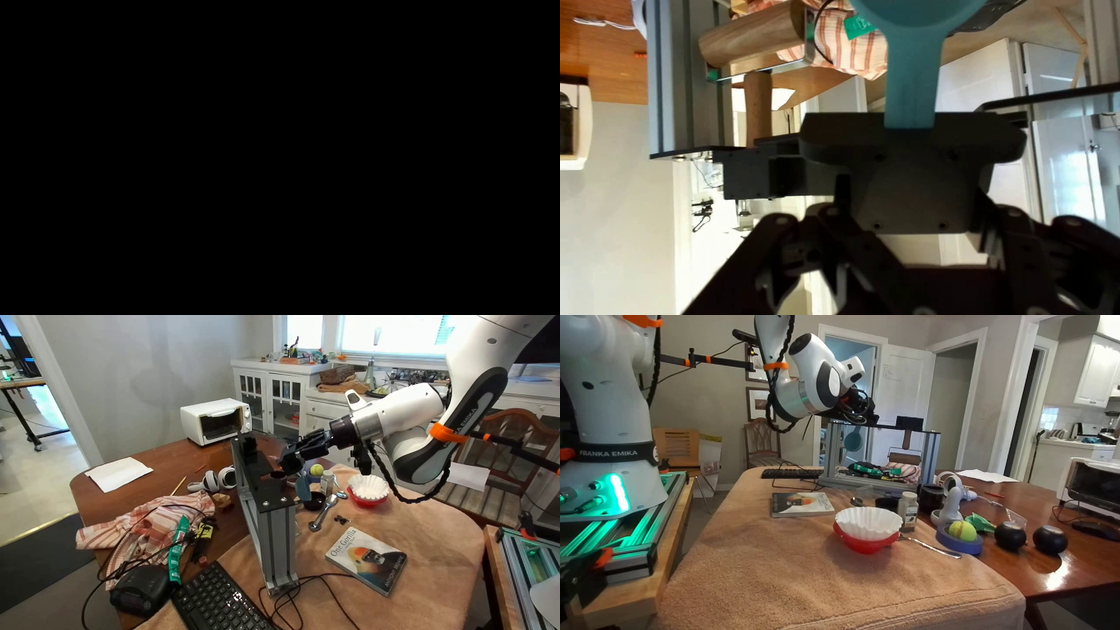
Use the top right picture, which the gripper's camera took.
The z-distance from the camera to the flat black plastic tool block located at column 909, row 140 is 0.13 m.
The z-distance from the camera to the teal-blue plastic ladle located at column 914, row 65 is 0.12 m.
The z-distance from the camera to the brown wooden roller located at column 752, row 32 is 0.30 m.
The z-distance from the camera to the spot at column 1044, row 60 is 2.78 m.
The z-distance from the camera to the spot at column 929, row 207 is 0.14 m.
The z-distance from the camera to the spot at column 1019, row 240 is 0.10 m.
